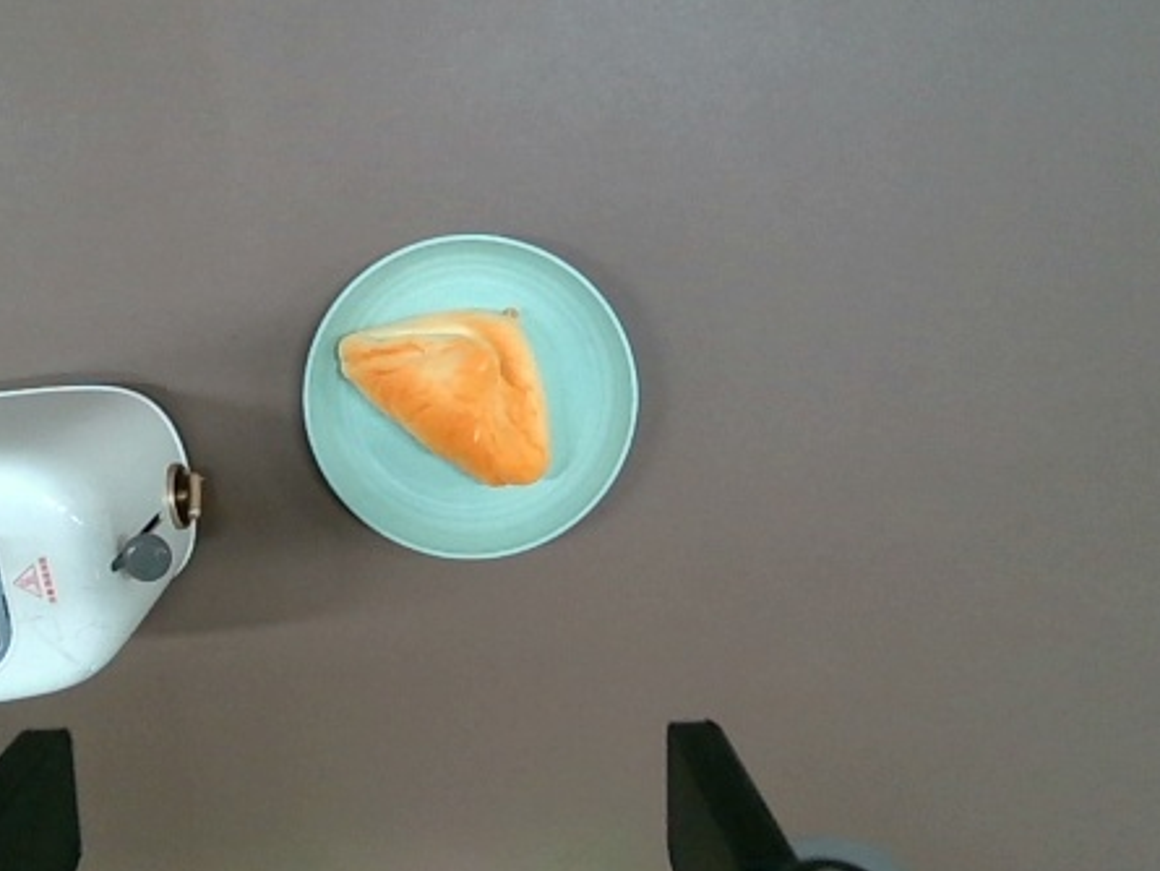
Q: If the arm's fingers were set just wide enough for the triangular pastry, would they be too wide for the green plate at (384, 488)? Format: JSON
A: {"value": "no"}
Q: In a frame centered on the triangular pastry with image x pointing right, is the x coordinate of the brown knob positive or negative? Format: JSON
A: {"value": "negative"}
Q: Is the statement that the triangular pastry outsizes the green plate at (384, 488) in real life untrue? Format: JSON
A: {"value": "yes"}
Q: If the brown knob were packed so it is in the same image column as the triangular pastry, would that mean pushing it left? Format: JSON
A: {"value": "no"}
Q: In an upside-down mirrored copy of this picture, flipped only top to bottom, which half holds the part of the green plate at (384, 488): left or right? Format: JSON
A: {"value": "left"}
